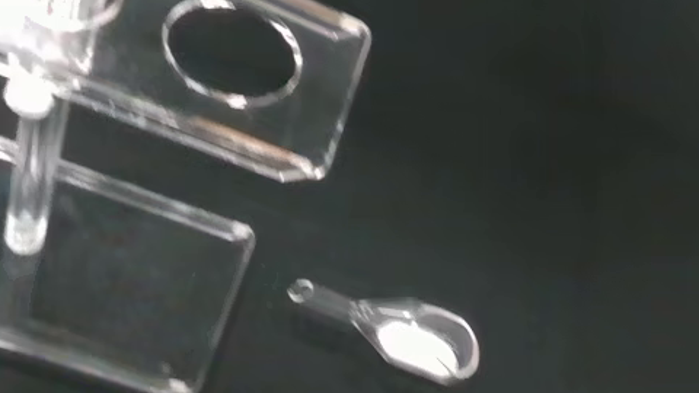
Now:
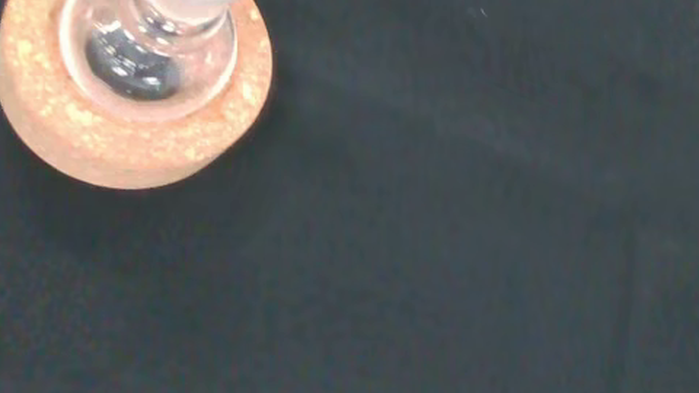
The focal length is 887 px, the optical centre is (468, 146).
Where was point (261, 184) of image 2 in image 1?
out of view
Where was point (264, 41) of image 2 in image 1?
out of view
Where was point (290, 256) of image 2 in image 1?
out of view
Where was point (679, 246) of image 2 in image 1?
out of view
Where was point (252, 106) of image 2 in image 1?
out of view
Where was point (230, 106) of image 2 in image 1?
out of view
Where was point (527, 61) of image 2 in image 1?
out of view
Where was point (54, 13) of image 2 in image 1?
out of view
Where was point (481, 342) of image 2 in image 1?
out of view
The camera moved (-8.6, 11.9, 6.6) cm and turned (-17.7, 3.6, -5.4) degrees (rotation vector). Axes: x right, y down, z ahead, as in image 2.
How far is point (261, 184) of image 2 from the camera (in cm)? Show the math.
Match in image 1: out of view, so can't triangulate
Depth: about 31.2 cm
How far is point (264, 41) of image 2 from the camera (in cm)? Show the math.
Match in image 1: out of view, so can't triangulate
Depth: about 29.1 cm
